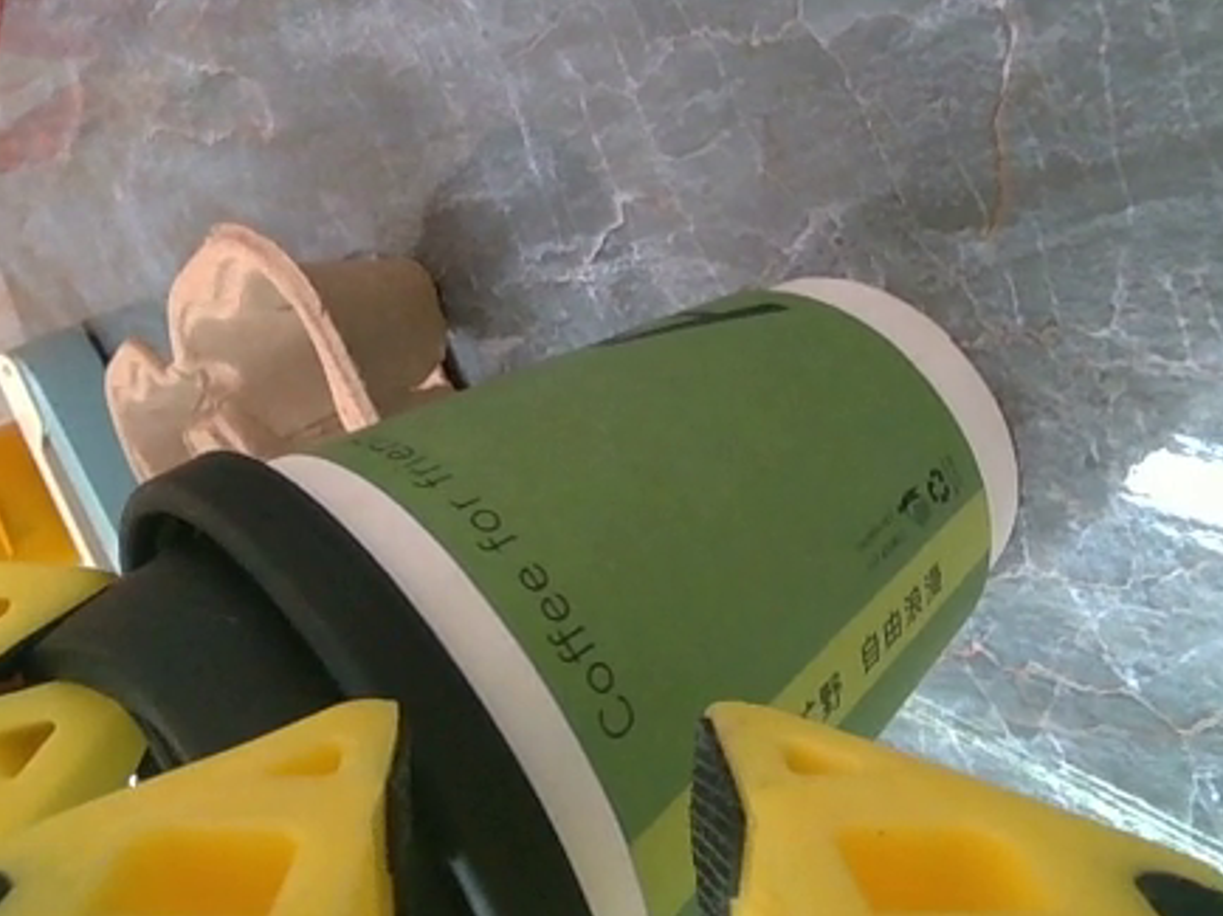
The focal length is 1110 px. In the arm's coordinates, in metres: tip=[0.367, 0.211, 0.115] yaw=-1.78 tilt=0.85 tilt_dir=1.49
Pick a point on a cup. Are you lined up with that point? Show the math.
Cup: at (756, 489)
Where the gripper would land if it went straight down: (1114, 342)
Offset right in the image ≈ -0.014 m
Offset up in the image ≈ -0.003 m
Image right, in the arm's axes = (cos(yaw), sin(yaw)) = (cos(-1.78), sin(-1.78)) = (-0.208, -0.978)
Image up, in the arm's axes = (-sin(yaw), cos(yaw)) = (0.978, -0.208)
Move = offset right · image right + offset up · image up = -0.014 · (-0.208, -0.978) + (-0.003) · (0.978, -0.208) = (0.000, 0.014) m
New position = tip + move = (0.367, 0.211) + (0.000, 0.014) = (0.367, 0.225) m
Length of the move = √(0.000² + 0.014²) = 0.014 m
Lined up (within 0.02 m)? 0.014 < 0.02, so yes
